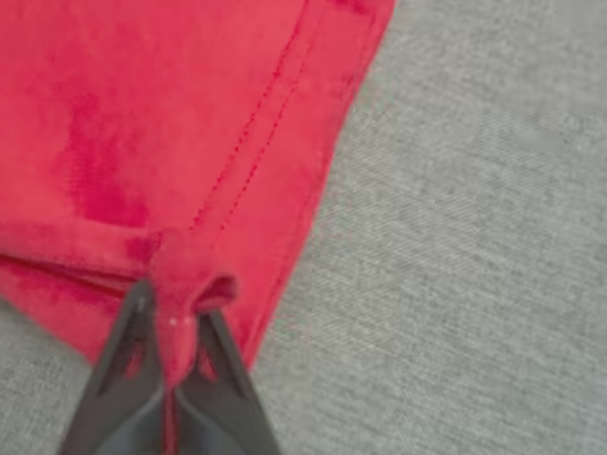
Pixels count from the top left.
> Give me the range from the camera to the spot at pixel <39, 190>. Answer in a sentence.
Looking through the camera, the spot at pixel <39, 190> is about 12.9 cm away.
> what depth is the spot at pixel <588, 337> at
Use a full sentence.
The distance between the camera and the spot at pixel <588, 337> comes out to 14.8 cm.
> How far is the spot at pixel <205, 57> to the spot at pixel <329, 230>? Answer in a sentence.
The spot at pixel <329, 230> lies at a distance from the spot at pixel <205, 57> of about 4.9 cm.
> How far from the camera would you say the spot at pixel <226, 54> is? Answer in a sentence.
Along the camera's viewing axis, the spot at pixel <226, 54> is 14.9 cm out.
